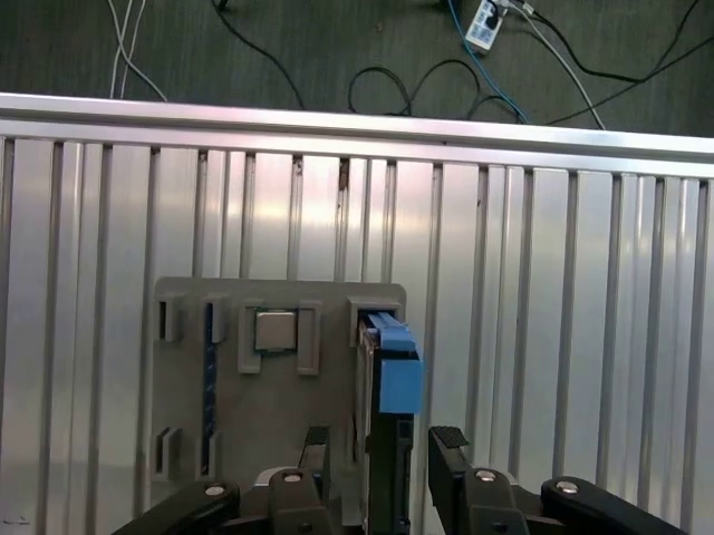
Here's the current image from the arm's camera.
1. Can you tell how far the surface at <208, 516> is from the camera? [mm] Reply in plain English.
The surface at <208, 516> sits 99 millimetres from the camera.
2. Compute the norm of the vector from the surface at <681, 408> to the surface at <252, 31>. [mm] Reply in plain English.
The estimated distance from the surface at <252, 31> to the surface at <681, 408> is 1265 millimetres.
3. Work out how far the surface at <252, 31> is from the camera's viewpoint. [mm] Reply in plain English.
From the lens, the surface at <252, 31> is about 1204 millimetres away.
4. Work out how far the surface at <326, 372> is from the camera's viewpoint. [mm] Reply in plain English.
Relative to the camera, the surface at <326, 372> sits at a depth of 368 millimetres.
